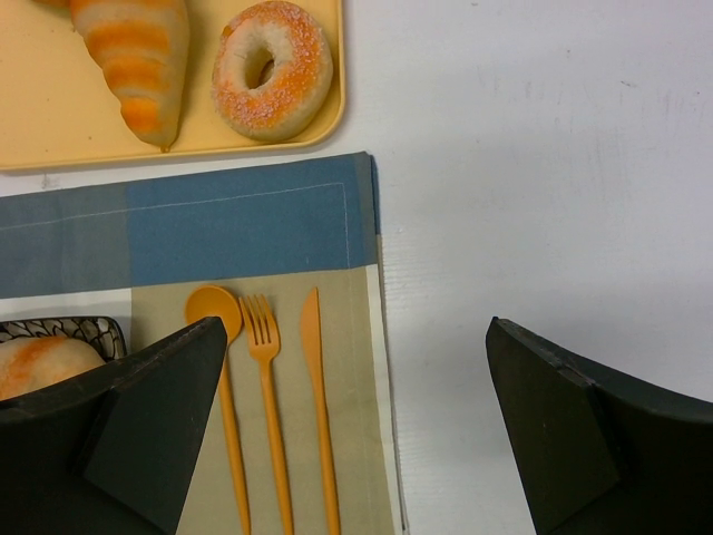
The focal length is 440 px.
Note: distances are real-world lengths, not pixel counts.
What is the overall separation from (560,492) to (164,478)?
0.090 meters

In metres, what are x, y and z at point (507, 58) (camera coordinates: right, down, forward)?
(0.111, -0.149, 0.313)

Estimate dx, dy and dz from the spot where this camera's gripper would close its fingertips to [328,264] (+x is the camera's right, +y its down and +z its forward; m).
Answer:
(-0.017, -0.021, 0.163)

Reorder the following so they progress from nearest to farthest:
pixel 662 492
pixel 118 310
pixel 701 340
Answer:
pixel 662 492 → pixel 701 340 → pixel 118 310

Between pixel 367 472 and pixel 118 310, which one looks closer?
pixel 367 472

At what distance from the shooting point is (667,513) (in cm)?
6.5

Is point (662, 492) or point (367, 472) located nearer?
point (662, 492)

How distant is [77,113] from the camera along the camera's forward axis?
342 millimetres

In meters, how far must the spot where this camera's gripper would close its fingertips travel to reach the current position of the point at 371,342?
0.159

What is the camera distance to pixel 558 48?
31.0 cm

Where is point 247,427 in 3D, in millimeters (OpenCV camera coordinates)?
(-74, 114, 308)

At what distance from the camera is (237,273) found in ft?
1.045

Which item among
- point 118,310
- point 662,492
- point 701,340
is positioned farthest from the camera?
point 118,310

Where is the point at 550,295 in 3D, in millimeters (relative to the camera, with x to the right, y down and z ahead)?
(135, 21, 297)

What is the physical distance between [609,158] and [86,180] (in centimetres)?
38.7

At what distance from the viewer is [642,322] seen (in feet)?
0.949

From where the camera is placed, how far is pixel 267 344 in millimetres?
310

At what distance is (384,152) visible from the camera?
31.6 cm

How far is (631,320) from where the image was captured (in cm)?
29.0

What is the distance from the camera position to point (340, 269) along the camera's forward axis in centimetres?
31.1

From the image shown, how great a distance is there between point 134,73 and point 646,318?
0.383 m

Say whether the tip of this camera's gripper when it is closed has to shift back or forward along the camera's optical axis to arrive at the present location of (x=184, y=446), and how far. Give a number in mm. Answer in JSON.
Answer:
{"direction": "back", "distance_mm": 34}

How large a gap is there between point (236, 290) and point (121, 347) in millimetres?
85

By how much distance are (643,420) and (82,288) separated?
1.189 feet

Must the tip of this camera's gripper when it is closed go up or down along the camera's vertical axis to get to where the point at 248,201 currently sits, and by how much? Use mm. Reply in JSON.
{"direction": "up", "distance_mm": 68}

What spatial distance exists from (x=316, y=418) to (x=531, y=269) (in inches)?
7.09
